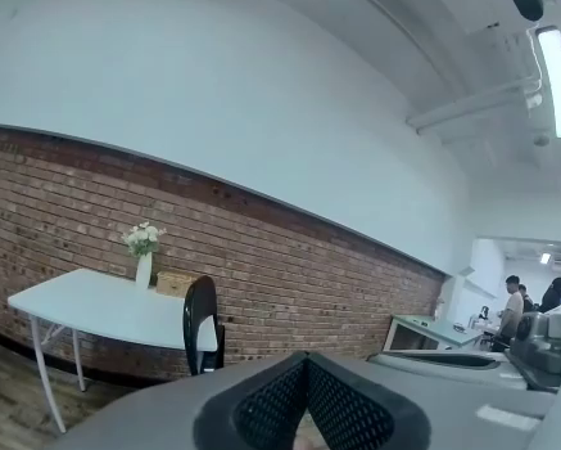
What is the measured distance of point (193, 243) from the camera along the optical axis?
110.2 cm

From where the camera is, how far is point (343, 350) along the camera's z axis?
1.488 metres

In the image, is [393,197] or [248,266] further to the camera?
[393,197]

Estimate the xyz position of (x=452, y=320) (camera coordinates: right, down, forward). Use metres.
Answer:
(2.657, 1.416, 2.060)

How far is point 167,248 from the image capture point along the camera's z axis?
1.047m

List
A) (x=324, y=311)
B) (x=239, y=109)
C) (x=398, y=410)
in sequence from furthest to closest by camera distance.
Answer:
(x=324, y=311)
(x=239, y=109)
(x=398, y=410)

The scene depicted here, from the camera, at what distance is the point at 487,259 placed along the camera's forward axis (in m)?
2.893

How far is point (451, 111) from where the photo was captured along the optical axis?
1.276 meters

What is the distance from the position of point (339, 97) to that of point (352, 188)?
0.731m

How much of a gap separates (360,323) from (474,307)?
4.156 m

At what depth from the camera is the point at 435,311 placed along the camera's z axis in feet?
7.121

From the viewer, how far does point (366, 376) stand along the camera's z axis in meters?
0.064

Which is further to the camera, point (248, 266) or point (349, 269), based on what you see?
point (349, 269)

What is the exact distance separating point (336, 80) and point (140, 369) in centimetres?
246.8

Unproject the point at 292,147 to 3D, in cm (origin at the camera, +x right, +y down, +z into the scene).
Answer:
(6.5, -48.8, 119.9)

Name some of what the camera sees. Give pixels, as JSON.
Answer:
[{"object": "chair", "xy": [199, 322]}]

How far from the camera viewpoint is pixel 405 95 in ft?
5.589

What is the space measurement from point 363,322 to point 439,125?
7.083 feet
